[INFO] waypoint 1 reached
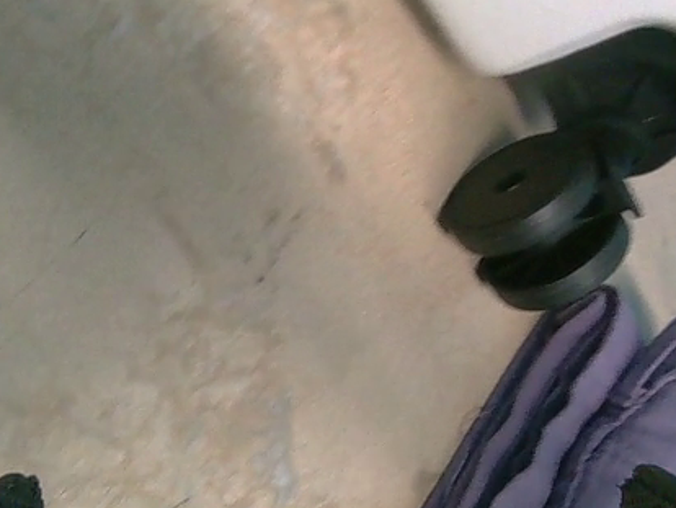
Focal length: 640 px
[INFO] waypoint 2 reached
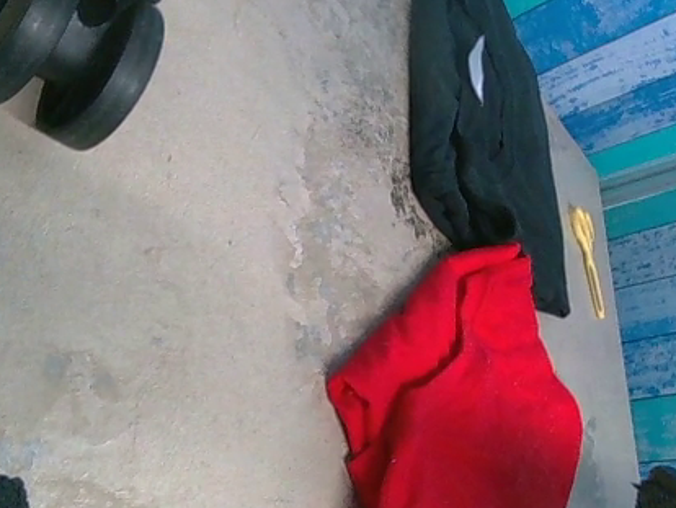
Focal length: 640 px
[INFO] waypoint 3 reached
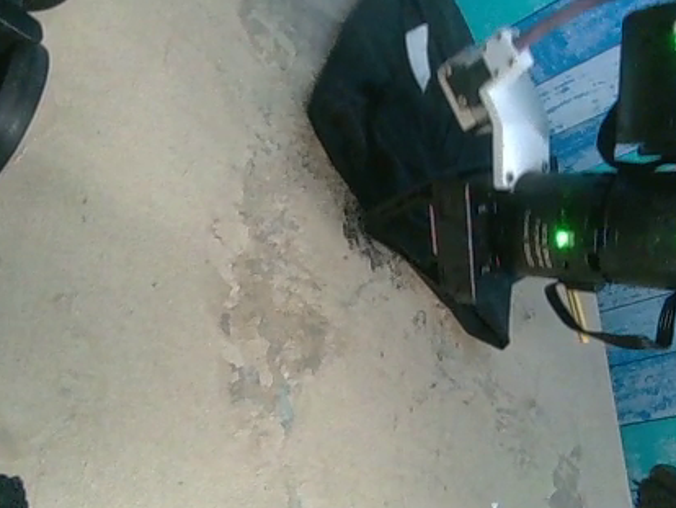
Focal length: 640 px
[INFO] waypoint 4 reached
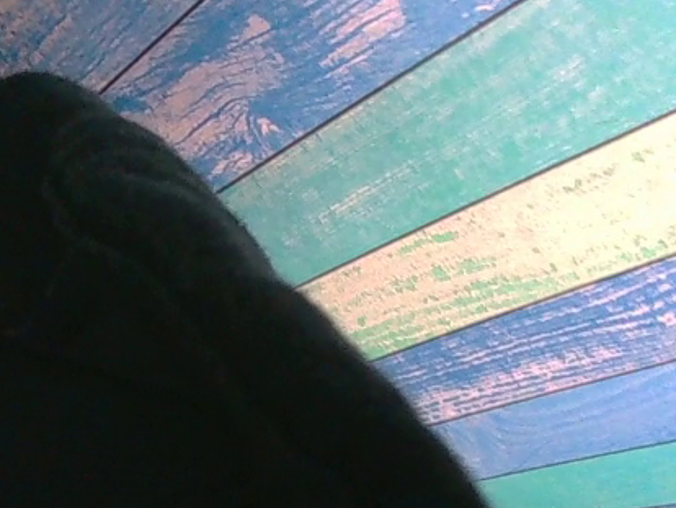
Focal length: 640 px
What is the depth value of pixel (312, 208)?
About 16.8 inches.
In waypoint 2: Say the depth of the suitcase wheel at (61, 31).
About 7.2 inches.
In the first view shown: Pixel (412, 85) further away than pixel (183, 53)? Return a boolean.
True
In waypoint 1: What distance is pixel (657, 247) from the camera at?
About 14.7 inches.
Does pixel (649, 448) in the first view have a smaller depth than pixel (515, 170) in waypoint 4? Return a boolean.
True
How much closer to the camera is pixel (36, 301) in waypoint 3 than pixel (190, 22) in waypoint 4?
4.8 inches.
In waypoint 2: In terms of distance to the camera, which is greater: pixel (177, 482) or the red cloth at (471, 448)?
The red cloth at (471, 448).
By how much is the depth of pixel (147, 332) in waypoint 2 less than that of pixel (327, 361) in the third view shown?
4.5 inches.
